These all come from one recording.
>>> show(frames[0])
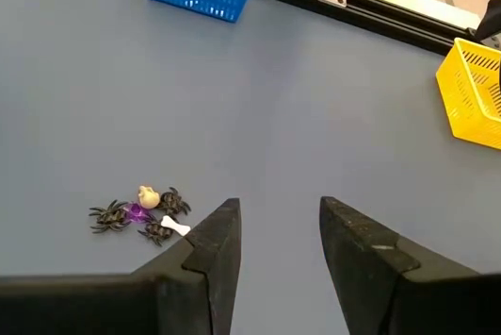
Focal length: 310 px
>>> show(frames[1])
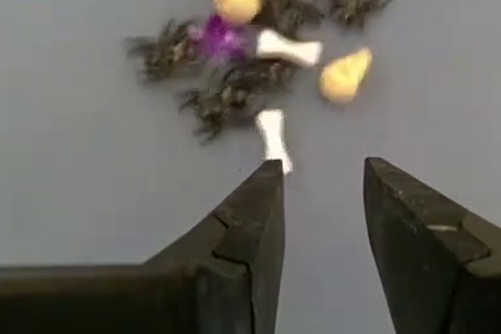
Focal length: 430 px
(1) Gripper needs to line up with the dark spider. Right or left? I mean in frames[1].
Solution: Right.
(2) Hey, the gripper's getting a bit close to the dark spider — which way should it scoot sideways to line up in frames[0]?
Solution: Left.
